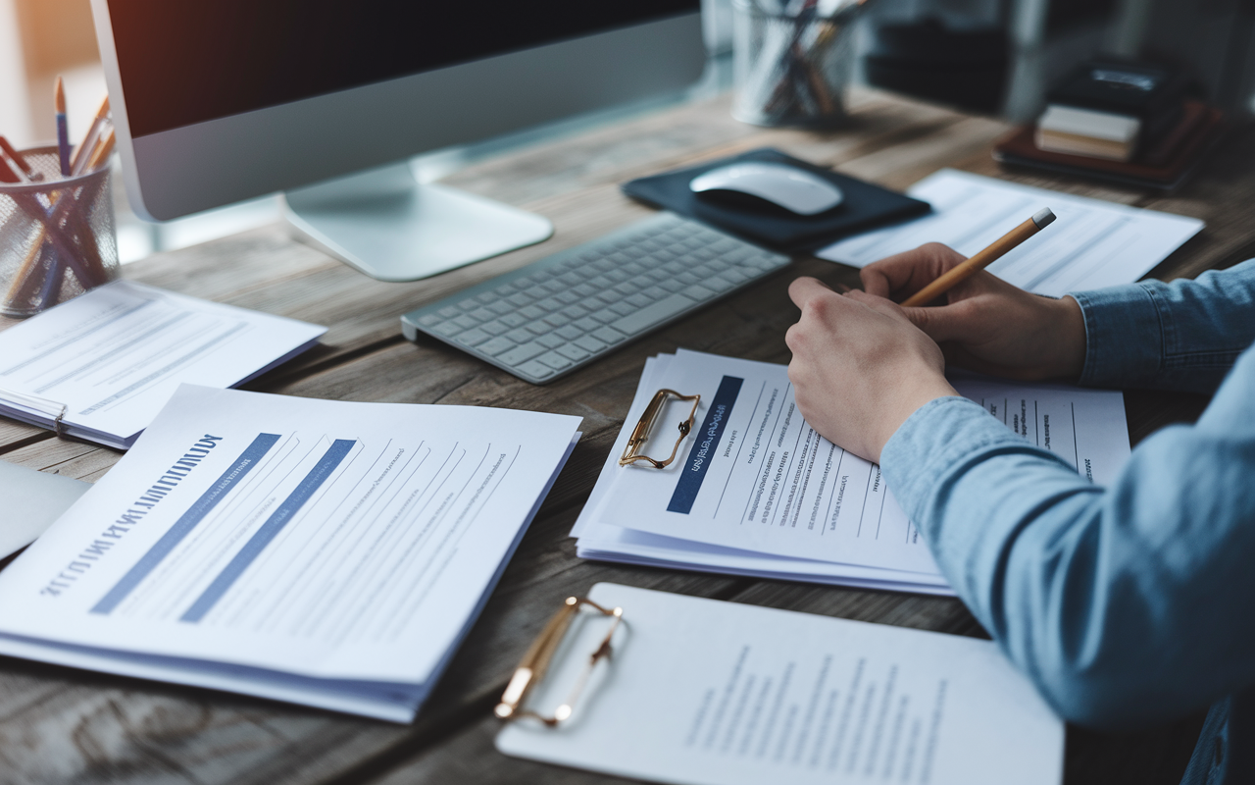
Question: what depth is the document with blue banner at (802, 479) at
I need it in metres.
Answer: Roughly 0.664 m from the viewpoint.

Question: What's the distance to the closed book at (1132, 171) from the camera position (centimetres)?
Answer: The depth is 102.4 cm.

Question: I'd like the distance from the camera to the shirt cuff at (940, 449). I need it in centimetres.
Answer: Close to 62.1 cm.

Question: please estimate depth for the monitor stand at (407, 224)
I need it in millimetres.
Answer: Maybe 952 mm.

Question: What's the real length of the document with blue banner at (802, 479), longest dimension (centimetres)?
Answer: 27.4 cm, roughly.

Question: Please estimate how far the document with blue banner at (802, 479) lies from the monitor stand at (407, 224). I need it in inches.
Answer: Somewhere around 16.4 in.

